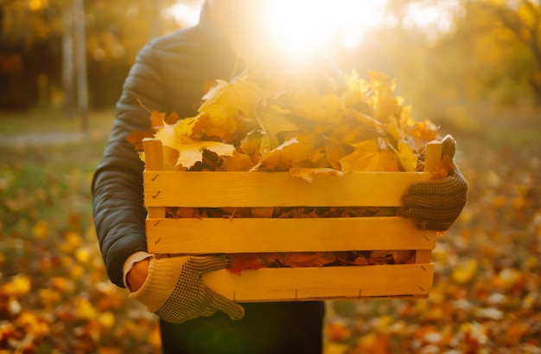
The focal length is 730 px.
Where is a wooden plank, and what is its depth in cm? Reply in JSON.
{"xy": [284, 234], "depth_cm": 114.2}
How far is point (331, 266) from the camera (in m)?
1.189
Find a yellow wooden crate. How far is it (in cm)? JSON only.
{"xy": [291, 230], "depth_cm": 114.4}
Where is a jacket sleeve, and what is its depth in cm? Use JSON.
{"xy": [125, 168], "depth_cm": 134.6}
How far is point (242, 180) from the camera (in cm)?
110.8
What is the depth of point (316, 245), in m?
1.157
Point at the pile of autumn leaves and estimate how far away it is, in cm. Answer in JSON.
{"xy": [295, 144], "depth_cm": 108.7}
